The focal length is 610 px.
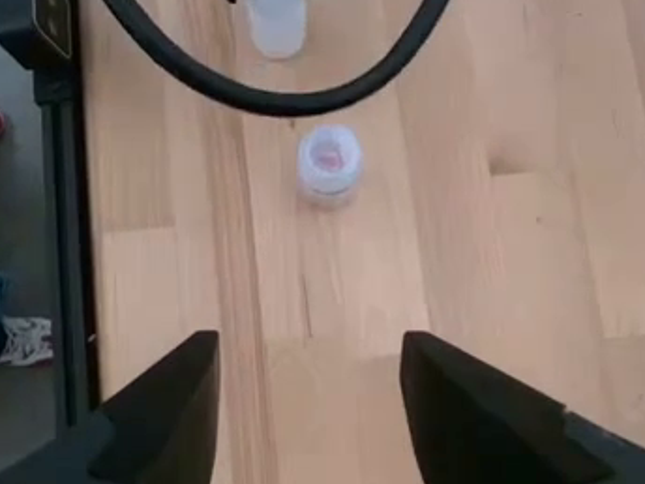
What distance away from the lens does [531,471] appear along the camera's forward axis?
70 millimetres

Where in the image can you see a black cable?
(276,104)

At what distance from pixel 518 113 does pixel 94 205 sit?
260mm

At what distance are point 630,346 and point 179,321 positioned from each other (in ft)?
0.834

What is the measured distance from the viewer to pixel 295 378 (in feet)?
1.131

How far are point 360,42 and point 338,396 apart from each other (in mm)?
213

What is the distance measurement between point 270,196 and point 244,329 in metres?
0.080

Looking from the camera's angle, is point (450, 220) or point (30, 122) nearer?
point (450, 220)

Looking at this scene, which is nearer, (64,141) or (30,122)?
(64,141)

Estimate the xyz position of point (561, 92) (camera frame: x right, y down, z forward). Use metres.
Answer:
(0.141, -0.088, 0.377)

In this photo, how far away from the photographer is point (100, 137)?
0.368 m

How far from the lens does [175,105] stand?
37.2 centimetres

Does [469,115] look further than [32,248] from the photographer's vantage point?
No

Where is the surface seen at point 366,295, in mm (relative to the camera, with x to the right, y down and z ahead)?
(24, 31, 354)

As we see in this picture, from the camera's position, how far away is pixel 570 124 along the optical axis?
37.4 cm

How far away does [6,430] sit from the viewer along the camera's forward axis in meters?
1.089

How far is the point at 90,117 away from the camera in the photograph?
1.217 ft

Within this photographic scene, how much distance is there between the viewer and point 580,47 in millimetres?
382
